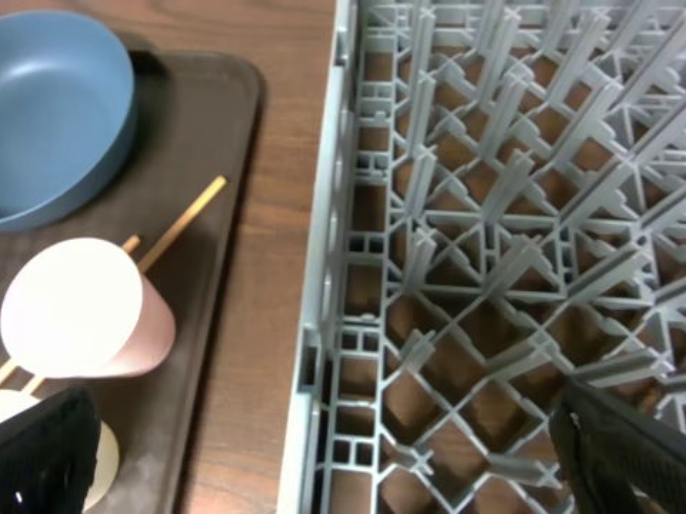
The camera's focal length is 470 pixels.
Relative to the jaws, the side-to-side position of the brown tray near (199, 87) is 10.5cm to the left.
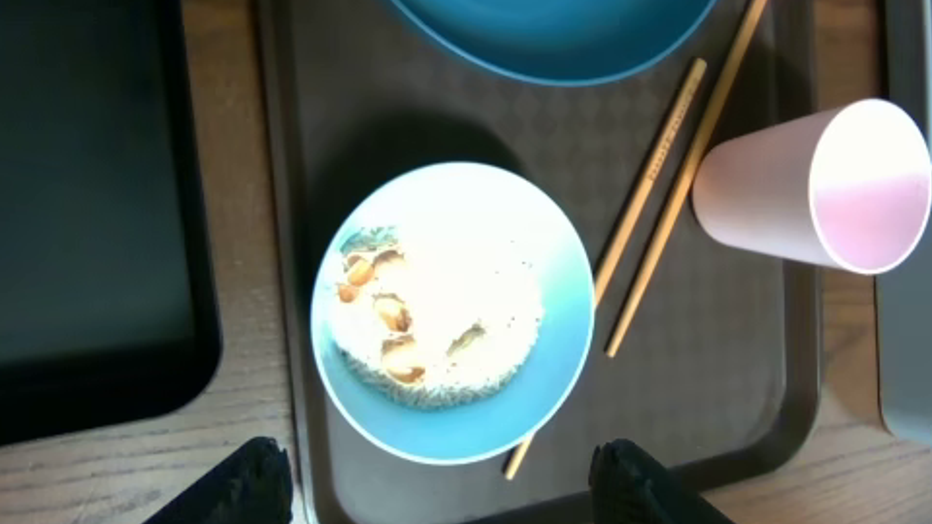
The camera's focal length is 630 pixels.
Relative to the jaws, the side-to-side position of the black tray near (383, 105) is 2.4cm to the left.
